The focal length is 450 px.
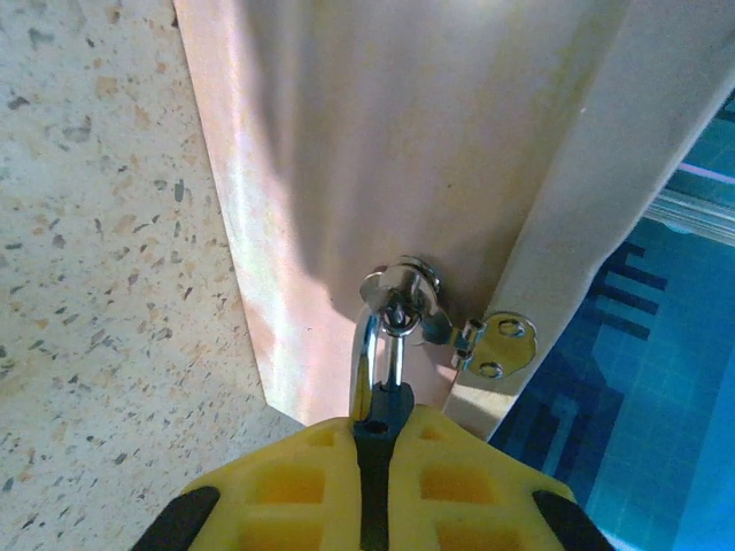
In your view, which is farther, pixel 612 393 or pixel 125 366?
pixel 612 393

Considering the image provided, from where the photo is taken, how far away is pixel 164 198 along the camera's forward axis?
96mm

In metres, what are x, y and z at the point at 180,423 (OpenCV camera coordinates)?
(-0.058, 0.046, 0.139)

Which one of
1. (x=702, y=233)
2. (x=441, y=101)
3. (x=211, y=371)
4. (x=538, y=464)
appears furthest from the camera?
(x=702, y=233)

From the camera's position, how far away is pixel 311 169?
8.7cm

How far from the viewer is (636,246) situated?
2.365 feet

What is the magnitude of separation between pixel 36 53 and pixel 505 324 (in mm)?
86

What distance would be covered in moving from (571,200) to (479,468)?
42 mm

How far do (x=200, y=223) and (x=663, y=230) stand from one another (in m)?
0.81

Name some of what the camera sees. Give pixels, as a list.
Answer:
- clasp ring (402, 285)

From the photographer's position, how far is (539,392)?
0.68 m

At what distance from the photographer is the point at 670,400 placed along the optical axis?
25.28 inches

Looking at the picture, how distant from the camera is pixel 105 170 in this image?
0.265 ft

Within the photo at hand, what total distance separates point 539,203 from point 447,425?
43 millimetres

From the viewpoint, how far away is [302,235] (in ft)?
0.33

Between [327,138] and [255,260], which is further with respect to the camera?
[255,260]

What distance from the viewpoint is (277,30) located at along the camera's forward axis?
0.07m

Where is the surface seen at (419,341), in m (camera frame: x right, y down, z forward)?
(0.012, 0.015, 0.103)
